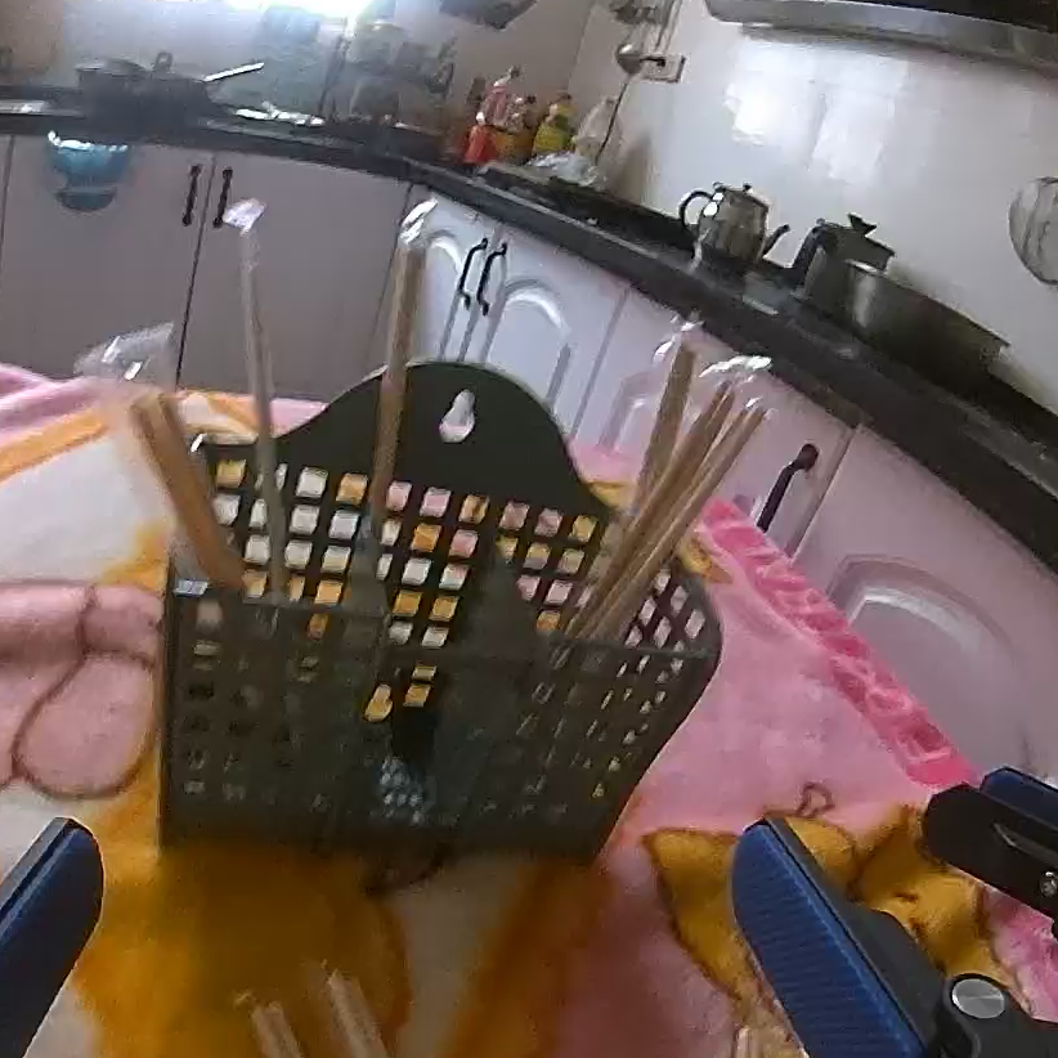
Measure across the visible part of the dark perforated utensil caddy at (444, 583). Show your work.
Actual size ≈ 17.2 cm
Opposite edges: (434, 845), (453, 363)
Size in the image = √((453 - 434)² + (845 - 363)²) = 482 px
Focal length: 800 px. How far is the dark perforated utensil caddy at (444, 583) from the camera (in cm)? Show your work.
Depth = focal length × actual size / size in the image = 800 × 17.2 / 482 = 28.5 cm
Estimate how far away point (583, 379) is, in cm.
97.6
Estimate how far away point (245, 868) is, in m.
0.262
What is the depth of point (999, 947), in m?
0.305
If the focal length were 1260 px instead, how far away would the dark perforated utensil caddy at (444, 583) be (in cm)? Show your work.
Depth = focal length × actual size / size in the image = 1260 × 17.2 / 482 = 45.0 cm
